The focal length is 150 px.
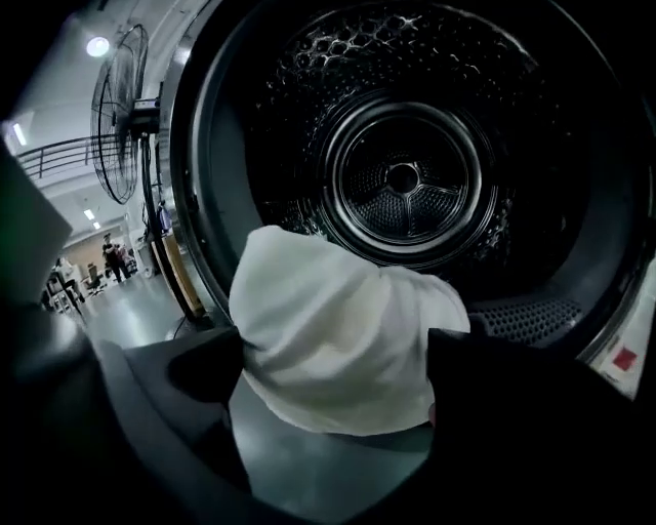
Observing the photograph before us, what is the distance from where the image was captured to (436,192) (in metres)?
0.41

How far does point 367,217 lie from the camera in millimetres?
507

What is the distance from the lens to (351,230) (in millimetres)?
527

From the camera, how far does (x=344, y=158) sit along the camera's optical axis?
1.499 ft

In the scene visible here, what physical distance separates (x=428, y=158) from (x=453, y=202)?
0.507 ft

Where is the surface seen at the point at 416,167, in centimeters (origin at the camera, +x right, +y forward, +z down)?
(26.3, 40.5, -27.0)

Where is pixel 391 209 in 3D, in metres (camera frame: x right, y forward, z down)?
(0.195, 0.476, -0.148)

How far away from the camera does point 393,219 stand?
0.48m

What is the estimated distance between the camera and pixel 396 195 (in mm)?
458

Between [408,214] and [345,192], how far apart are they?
0.22 meters

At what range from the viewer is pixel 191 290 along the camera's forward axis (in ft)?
2.31

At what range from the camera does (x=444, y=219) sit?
0.42m

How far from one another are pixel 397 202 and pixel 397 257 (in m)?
0.18

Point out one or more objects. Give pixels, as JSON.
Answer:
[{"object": "white cloth", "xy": [338, 339]}]

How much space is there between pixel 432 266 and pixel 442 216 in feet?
0.52
